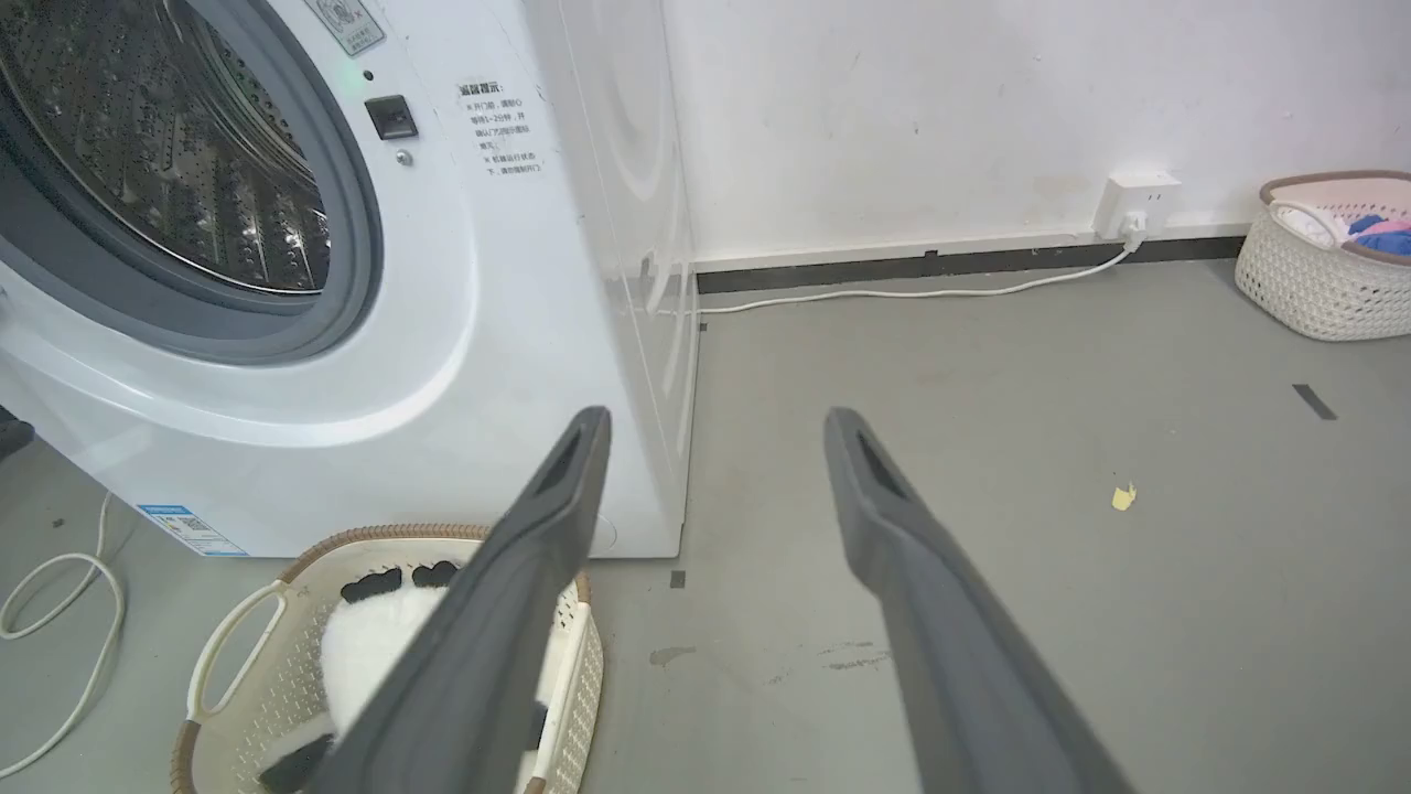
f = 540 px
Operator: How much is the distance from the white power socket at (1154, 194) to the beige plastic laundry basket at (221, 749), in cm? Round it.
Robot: ~124 centimeters
